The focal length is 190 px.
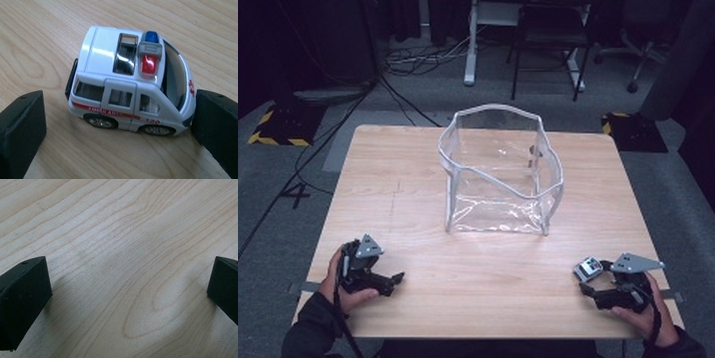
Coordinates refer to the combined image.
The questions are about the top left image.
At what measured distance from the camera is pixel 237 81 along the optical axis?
0.123 meters

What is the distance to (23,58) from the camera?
119 millimetres

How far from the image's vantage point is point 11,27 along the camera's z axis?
0.130m

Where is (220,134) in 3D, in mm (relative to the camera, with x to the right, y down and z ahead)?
(37, 17, 74)

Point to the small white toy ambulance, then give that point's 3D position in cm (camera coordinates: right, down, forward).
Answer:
[130, 83], at (0.5, -0.2, 8.2)

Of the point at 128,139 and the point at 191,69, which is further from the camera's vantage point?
the point at 191,69

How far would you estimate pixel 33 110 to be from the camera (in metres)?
0.072

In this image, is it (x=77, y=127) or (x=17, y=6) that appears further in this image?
(x=17, y=6)

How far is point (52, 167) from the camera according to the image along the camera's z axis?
91 millimetres

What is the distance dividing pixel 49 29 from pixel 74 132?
0.078 meters

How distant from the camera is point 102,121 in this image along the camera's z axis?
0.316 ft

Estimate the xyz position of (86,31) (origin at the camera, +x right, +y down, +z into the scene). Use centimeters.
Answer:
(-2.4, -4.1, 13.3)

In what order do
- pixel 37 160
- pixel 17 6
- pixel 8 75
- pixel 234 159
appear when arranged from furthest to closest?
pixel 17 6 > pixel 8 75 > pixel 37 160 > pixel 234 159

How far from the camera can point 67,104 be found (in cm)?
10.6

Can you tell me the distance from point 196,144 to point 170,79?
40 mm

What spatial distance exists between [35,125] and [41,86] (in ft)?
0.138

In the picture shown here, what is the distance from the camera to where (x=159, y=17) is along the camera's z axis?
14.5 centimetres
